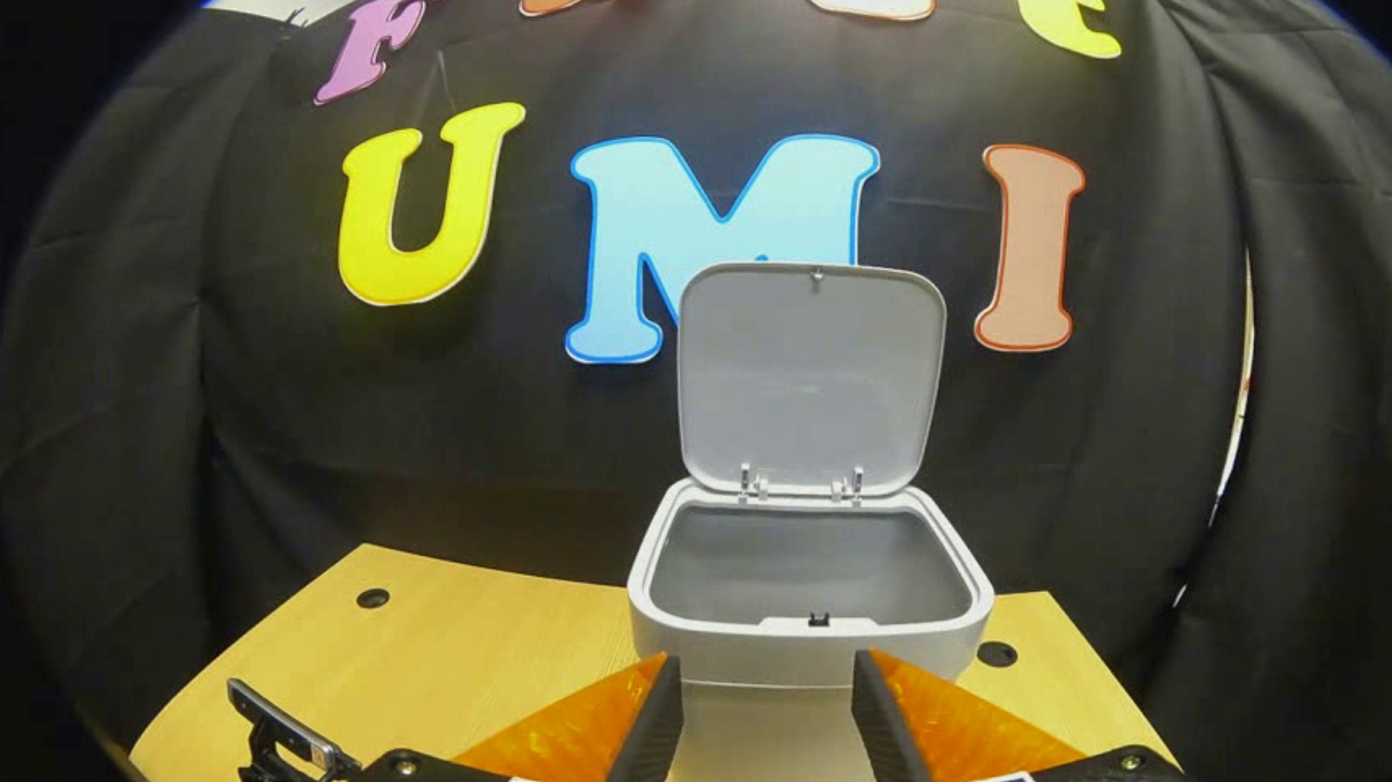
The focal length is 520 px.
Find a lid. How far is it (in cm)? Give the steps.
Pixel: (812, 340)
Endpoints: (677, 373), (935, 386)
Size in pixels = √((935 − 677)² + (386 − 373)²) = 258 px
True size ≈ 18.6 cm
Depth = focal length × true size ÷ size in pixels = 520 × 18.6 ÷ 258 = 37.5 cm
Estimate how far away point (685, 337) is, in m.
0.350
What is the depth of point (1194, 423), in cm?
53.2
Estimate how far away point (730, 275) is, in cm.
33.2
